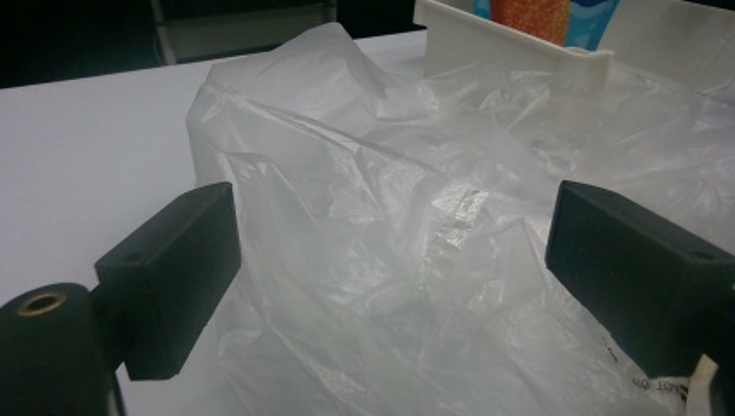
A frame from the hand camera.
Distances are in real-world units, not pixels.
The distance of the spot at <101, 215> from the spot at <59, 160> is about 78 millimetres.
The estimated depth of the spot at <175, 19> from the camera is 1520 millimetres.
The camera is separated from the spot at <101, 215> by 223 millimetres.
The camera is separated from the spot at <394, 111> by 271 millimetres.
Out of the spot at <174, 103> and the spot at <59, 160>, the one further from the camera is the spot at <174, 103>.
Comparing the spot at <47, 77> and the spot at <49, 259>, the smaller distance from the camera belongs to the spot at <49, 259>.
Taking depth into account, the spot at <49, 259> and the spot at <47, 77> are 1699 millimetres apart.
